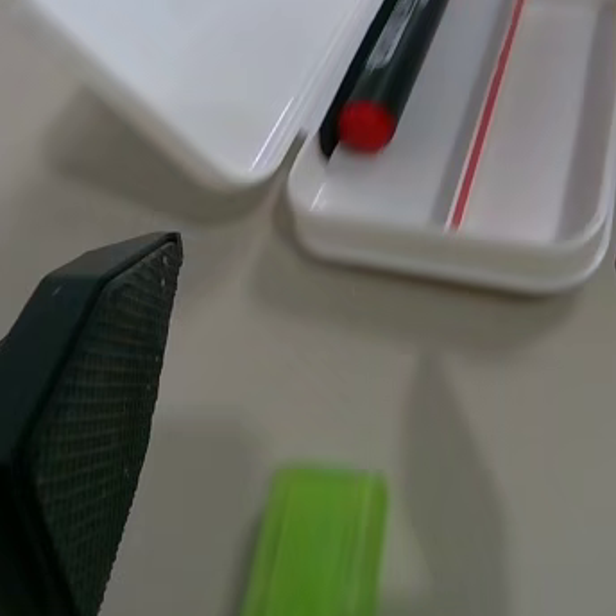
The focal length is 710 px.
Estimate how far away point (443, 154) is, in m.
0.227
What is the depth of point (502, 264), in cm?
18.0
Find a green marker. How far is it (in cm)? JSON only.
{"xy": [314, 554], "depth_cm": 13.9}
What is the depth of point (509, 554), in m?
0.137
